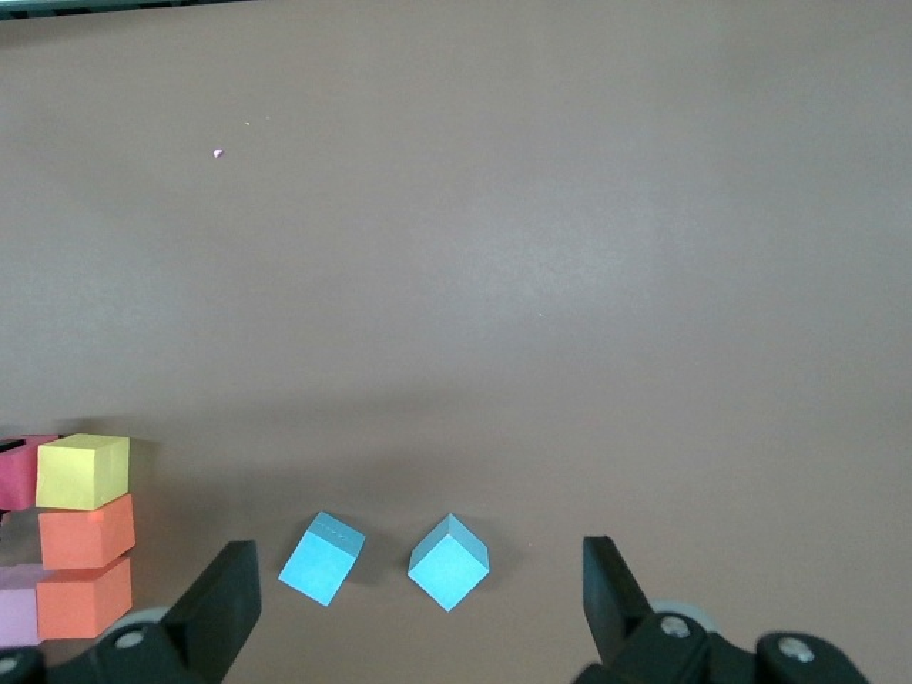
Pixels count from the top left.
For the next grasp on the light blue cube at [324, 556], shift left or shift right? left
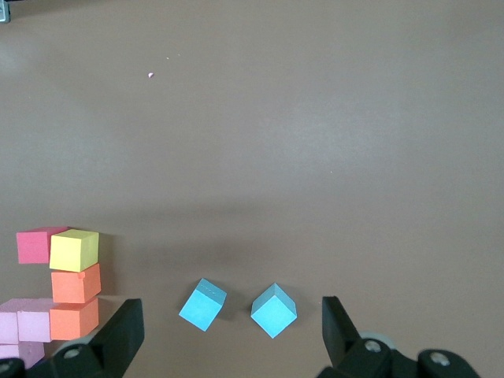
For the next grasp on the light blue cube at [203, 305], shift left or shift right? left
